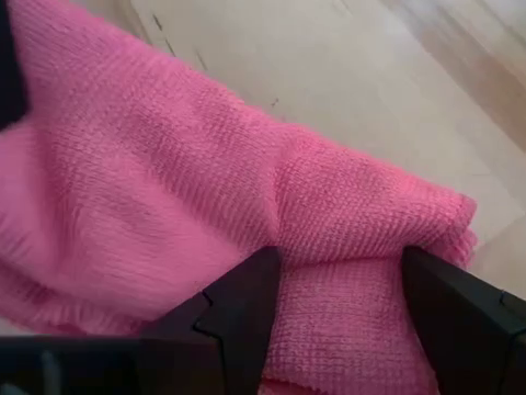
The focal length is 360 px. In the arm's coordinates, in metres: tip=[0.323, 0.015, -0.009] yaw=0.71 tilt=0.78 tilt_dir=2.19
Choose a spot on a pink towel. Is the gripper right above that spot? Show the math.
Pink towel: pixel (346, 209)
Where the gripper would land: (345, 259)
Gap right in the image ≈ -0.002 m
Gap up in the image ≈ 0.011 m
Image right, in the arm's axes = (cos(yaw), sin(yaw)) = (cos(0.71), sin(0.71)) = (0.758, 0.652)
Image up, in the arm's axes = (-sin(yaw), cos(yaw)) = (-0.652, 0.758)
Move = gap right × image right + gap up × image up = -0.002 × (0.758, 0.652) + 0.011 × (-0.652, 0.758) = (-0.009, 0.007) m
Goal = tip + move = (0.323, 0.015) + (-0.009, 0.007) = (0.314, 0.022) m
Length of the move = √((-0.009)² + 0.007²) = 0.011 m
Lined up (within 0.02 m)? 0.011 < 0.02, so yes
